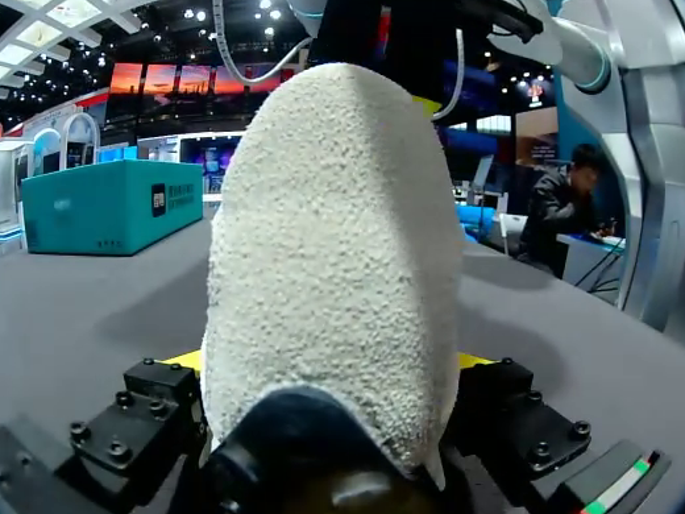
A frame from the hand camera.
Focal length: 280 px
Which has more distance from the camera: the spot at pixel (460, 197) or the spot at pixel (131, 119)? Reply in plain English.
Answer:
Comparing the spot at pixel (460, 197) and the spot at pixel (131, 119), the more distant object is the spot at pixel (131, 119).
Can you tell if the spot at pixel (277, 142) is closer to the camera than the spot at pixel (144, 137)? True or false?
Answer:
true
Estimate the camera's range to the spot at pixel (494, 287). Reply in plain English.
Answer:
In camera coordinates, the spot at pixel (494, 287) has a depth of 0.3 m.
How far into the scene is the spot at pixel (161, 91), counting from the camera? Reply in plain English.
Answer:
The distance between the lens and the spot at pixel (161, 91) is 4.0 m.
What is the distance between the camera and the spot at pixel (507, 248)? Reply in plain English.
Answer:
The spot at pixel (507, 248) sits 1.6 m from the camera.
